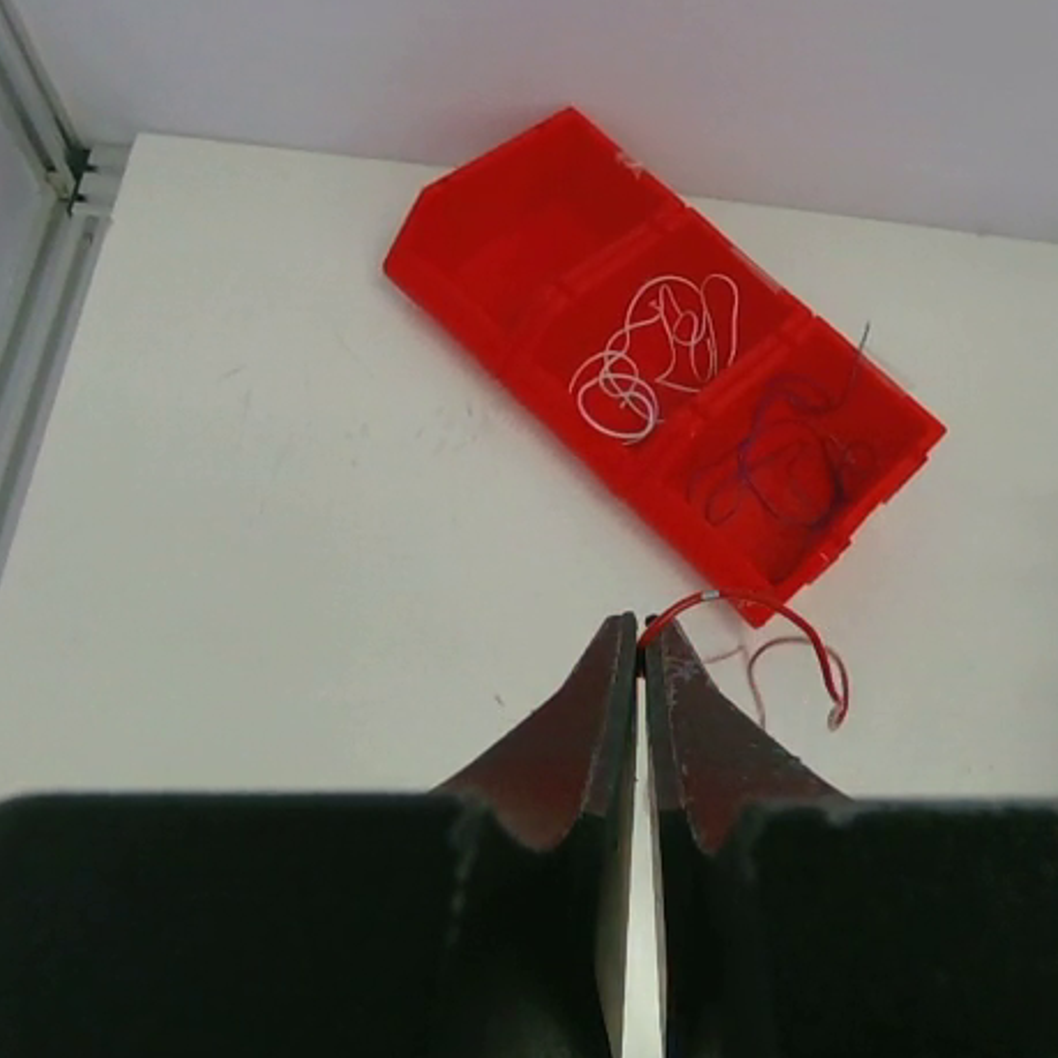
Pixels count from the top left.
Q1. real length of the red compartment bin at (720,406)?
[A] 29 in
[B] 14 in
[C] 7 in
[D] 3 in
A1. [B] 14 in

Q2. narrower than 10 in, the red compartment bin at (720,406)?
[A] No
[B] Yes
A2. [B] Yes

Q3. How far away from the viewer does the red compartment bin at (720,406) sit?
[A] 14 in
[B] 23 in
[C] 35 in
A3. [B] 23 in

